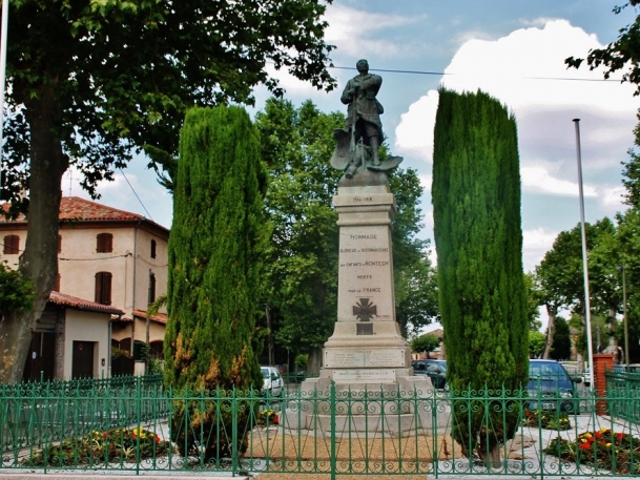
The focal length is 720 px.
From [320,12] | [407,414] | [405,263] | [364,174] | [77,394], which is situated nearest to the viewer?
[77,394]

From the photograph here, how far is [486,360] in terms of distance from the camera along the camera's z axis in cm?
944

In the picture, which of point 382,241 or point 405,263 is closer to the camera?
point 382,241

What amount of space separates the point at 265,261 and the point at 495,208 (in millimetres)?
24472

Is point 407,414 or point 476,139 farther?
point 407,414

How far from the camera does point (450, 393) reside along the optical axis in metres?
9.34

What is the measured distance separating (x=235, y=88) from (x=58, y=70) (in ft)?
12.2

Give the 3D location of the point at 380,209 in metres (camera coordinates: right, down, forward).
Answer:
(1.23, -0.61, 14.54)

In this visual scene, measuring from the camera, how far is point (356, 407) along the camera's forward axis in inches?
517

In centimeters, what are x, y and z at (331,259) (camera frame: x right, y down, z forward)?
(55, 95, 3427)

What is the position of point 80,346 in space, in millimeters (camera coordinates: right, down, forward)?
(-10055, 4455, 30467)

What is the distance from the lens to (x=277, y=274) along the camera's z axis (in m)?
34.5

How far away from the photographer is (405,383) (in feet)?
43.5

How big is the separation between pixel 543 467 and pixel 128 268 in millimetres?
34211

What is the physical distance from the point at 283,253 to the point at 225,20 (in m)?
18.7

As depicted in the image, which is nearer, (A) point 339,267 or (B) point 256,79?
(A) point 339,267

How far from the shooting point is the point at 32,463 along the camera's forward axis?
9.57m

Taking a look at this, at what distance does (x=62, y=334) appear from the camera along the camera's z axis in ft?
94.0

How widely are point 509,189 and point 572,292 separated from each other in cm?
4814

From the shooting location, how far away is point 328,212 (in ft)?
110

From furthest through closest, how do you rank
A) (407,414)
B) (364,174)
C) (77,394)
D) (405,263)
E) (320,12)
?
(405,263) > (320,12) > (364,174) > (407,414) > (77,394)

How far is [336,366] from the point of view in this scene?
13823mm

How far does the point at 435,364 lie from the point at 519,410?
18.3 metres
